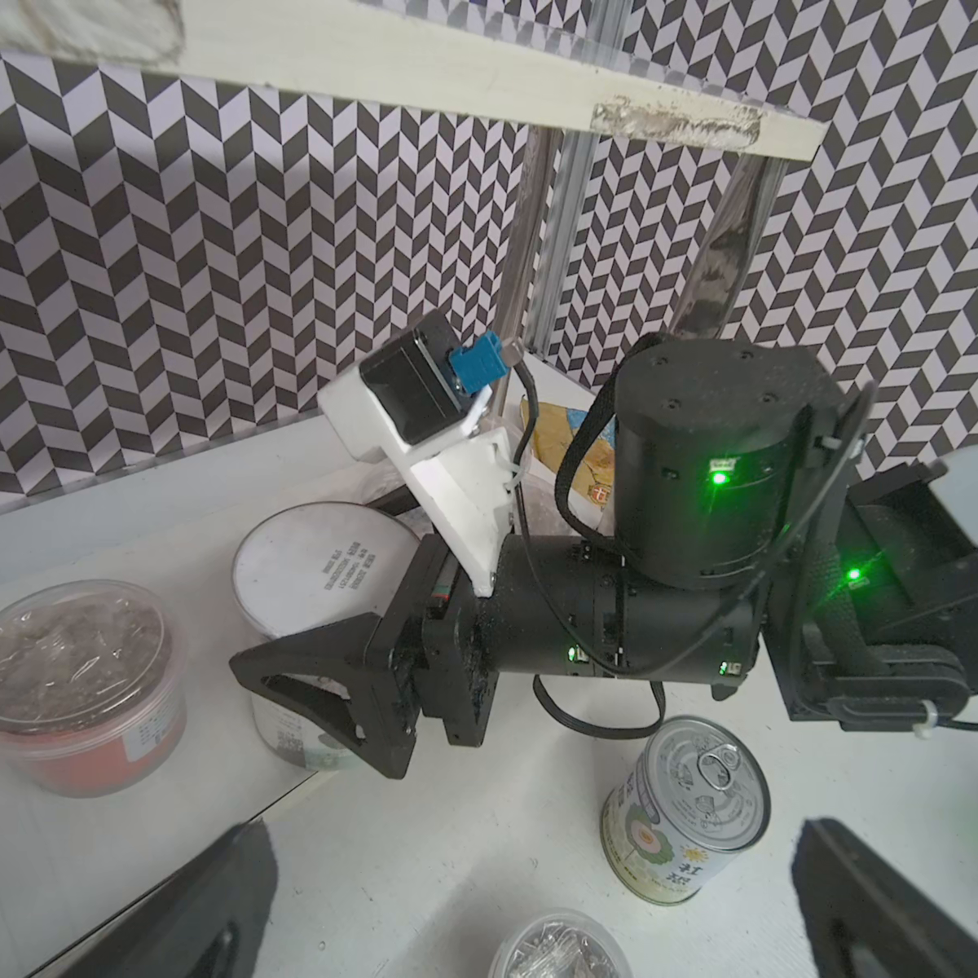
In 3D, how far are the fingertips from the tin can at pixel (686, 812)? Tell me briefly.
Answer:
240 millimetres away.
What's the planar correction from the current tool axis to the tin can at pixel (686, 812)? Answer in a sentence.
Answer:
Go 95 millimetres to the right and 174 millimetres down.
